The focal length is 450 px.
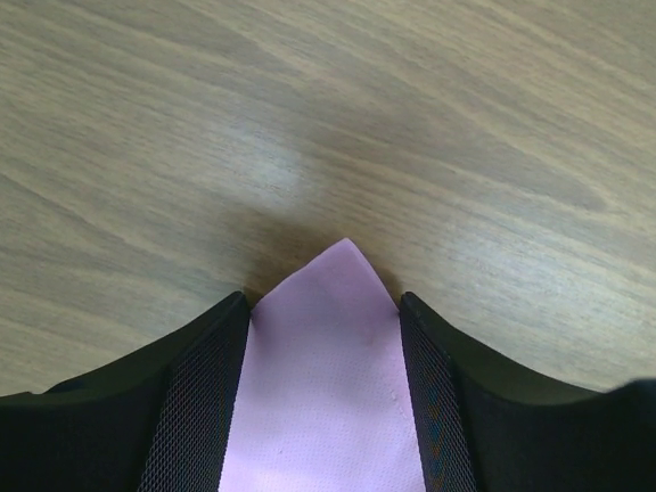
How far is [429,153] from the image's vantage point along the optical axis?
0.467 ft

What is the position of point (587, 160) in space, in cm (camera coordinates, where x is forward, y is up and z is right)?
(14.2, 2.8, 8.4)

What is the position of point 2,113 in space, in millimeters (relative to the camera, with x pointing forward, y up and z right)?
(143, 42, -103)

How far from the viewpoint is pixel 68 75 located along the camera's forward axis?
0.459ft

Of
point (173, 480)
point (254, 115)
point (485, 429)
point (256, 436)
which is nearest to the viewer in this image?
point (485, 429)

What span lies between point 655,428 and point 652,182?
14.2 cm

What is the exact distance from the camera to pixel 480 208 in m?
0.146

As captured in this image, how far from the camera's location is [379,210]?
0.480 feet

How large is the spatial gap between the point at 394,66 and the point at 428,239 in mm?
56

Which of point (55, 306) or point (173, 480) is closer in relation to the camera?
point (173, 480)

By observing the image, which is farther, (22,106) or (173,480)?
(22,106)

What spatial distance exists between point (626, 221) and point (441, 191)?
64mm

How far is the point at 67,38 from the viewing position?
13.8cm

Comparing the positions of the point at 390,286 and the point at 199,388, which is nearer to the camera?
the point at 199,388

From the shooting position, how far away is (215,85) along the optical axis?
0.458ft

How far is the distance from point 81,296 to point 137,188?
0.043 m

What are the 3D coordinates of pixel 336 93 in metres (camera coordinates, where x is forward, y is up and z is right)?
(0.139, 0.048, 0.003)

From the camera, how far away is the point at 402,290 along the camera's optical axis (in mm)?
152

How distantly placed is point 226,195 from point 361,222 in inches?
1.78

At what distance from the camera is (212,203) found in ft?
0.482

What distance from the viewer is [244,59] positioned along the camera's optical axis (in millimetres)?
138

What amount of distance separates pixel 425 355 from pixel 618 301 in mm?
90

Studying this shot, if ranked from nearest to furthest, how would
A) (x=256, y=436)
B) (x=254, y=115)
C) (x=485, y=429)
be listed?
(x=485, y=429), (x=254, y=115), (x=256, y=436)
